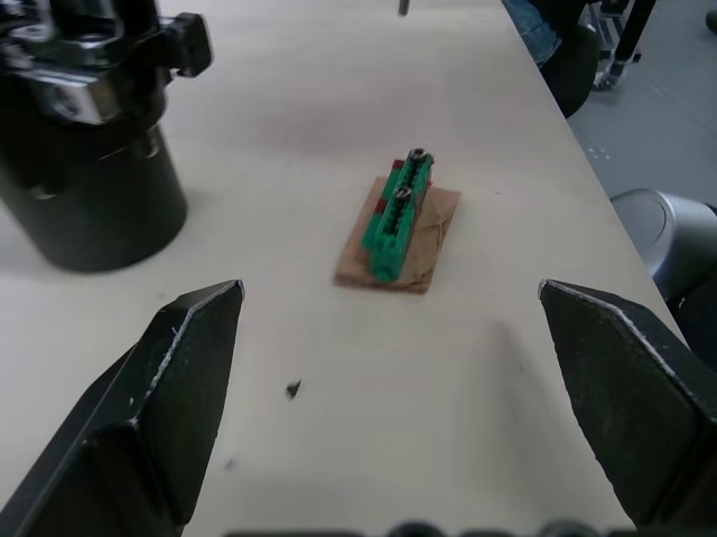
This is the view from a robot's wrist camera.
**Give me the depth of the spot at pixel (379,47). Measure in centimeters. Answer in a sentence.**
The spot at pixel (379,47) lies at roughly 24.7 cm from the camera.

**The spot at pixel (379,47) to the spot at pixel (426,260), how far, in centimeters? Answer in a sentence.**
A string stretched from the spot at pixel (379,47) to the spot at pixel (426,260) would measure 16.4 cm.

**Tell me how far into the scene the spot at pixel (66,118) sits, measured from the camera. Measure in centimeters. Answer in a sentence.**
The scene depth at the spot at pixel (66,118) is 9.7 cm.

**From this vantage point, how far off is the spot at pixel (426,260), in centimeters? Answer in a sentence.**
The spot at pixel (426,260) appears at a camera distance of 13.2 cm.

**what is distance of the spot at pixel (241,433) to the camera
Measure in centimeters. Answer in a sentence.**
The distance between the lens and the spot at pixel (241,433) is 9.7 cm.

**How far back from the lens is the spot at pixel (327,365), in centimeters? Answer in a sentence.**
The z-distance from the camera to the spot at pixel (327,365) is 10.9 cm.

